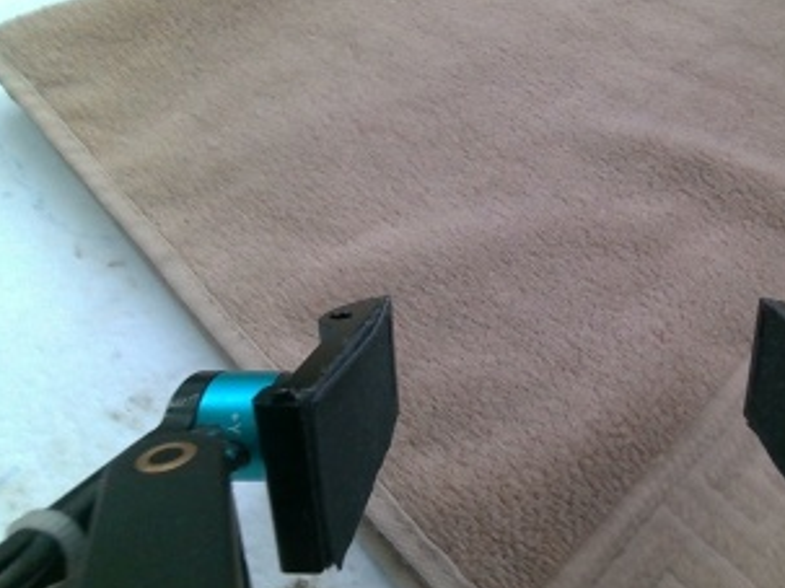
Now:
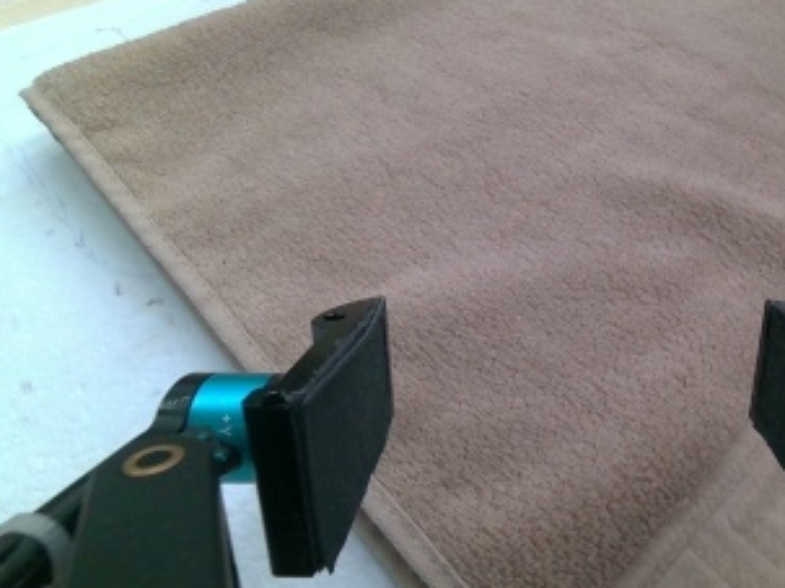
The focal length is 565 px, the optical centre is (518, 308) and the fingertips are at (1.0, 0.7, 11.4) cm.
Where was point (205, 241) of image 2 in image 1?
[166, 200]
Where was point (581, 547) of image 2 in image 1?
[551, 504]
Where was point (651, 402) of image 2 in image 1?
[627, 358]
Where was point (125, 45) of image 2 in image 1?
out of view
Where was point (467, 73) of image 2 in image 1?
[443, 29]
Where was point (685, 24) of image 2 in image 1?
out of view
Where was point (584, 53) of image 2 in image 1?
[565, 8]
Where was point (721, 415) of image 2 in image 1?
[700, 371]
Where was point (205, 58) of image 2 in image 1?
[169, 13]
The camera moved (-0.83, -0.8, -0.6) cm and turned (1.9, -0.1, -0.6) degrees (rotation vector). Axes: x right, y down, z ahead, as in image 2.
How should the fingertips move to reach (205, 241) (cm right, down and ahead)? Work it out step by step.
In image 1: (166, 200)
Lens distortion: small
With the camera's turn undone = (166, 200) rotated by (-1.9, 0.1, 0.6) degrees = (170, 216)
Shift in x = 170 − 205 = -35 px
Pixels from centre = 170 − 518 = -348 px
Depth = (focal length × move right − pixels from centre × move ahead) / shift = (565 × (-0.83) − (-348) × (-0.6)) / (-35) = (-468.95 − 208.8) / (-35) = -677.75 / (-35) = 19.4 cm
Right of the camera ≈ -10.9 cm
Down from the camera ≈ -2.3 cm
Offset = (right, down, depth) − fingertips = (-10.9, -2.3, 19.4) − (1.0, 0.7, 11.4) = (-11.9, -3.0, 8.0) cm
Is that point where the fingertips would close? no
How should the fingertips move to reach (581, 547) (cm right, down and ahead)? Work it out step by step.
In image 1: (551, 504)
Lens distortion: small
With the camera's turn undone = (551, 504) rotated by (-1.9, 0.1, 0.6) degrees = (550, 526)
Shift in x = 550 − 581 = -31 px
Pixels from centre = 550 − 518 = 32 px
Depth = (focal length × move right − pixels from centre × move ahead) / shift = (565 × (-0.83) − 32 × (-0.6)) / (-31) = (-468.95 − (-19.2)) / (-31) = -449.75 / (-31) = 14.5 cm
Right of the camera = (x − centre x) × depth / focal length = (581 − 518) × 14.5 / 565 = 1.6 cm
Down from the camera = (y − centre y) × depth / focal length = (547 − 308) × 14.5 / 565 = 6.1 cm
Offset = (right, down, depth) − fingertips = (1.6, 6.1, 14.5) − (1.0, 0.7, 11.4) = (0.6, 5.4, 3.1) cm
Is that point where the fingertips would close? no
